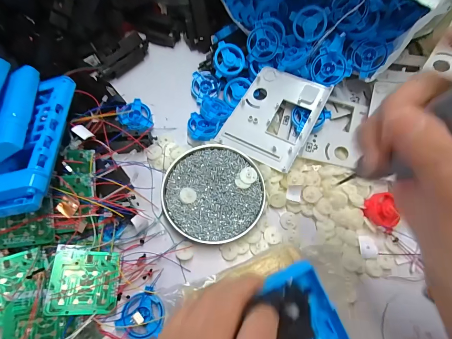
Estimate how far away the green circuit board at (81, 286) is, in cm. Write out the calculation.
Edges: (48, 282), (118, 282)
True span ~ 8.2 cm
Apparent span = 118 - 48 = 70 px
Focal length ~ 270 px
Distance = focal length * true span / apparent span = 270 * 8.2 / 70 = 31.6 cm
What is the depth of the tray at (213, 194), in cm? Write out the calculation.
Edges: (161, 194), (266, 194)
True span ~ 14.4 cm
Apparent span = 266 - 161 = 105 px
Distance = focal length * true span / apparent span = 270 * 14.4 / 105 = 37.0 cm
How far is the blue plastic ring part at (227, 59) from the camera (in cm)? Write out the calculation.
Edges: (228, 43), (228, 79)
True span ~ 5.6 cm
Apparent span = 79 - 43 = 36 px
Distance = focal length * true span / apparent span = 270 * 5.6 / 36 = 42.0 cm
